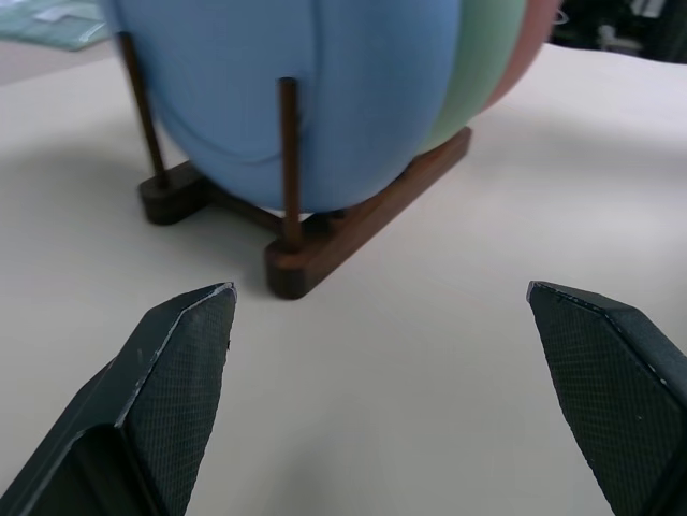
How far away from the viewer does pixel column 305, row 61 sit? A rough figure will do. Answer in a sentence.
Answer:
From where the picture was taken, pixel column 305, row 61 is about 15cm away.
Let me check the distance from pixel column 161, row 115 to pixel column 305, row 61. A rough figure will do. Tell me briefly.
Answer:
Straight-line distance, pixel column 161, row 115 to pixel column 305, row 61: 10cm.
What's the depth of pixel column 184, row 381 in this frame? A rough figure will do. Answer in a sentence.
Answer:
In this image, the depth of pixel column 184, row 381 is roughly 7cm.
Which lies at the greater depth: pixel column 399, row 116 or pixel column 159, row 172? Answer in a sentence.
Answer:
Ranking pixel column 399, row 116 and pixel column 159, row 172 by depth, the farther comes out as pixel column 159, row 172.
